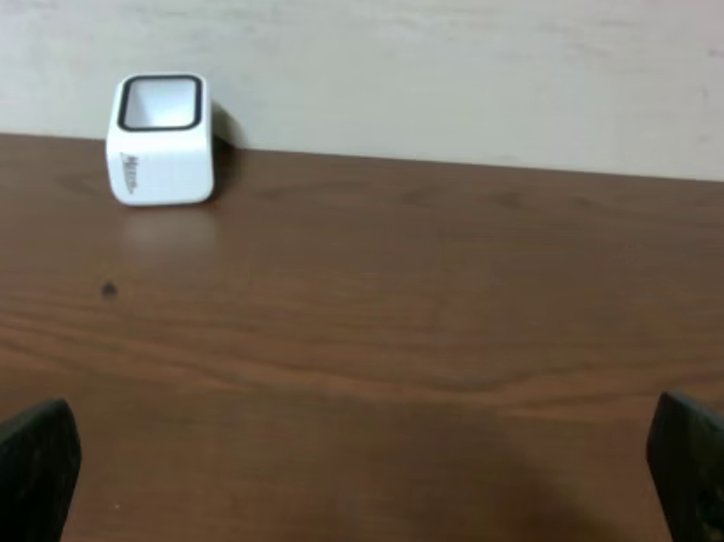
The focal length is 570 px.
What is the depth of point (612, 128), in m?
0.557
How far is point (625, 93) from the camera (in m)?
0.538
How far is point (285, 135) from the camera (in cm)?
60.4
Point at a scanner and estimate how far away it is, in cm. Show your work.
Pixel: (163, 138)
Edges: (107, 139), (210, 139)
Size in the image = 210 - 107 = 103 px
Real size ≈ 8.5 cm
Depth = focal length * real size / size in the image = 570 * 8.5 / 103 = 47.0 cm
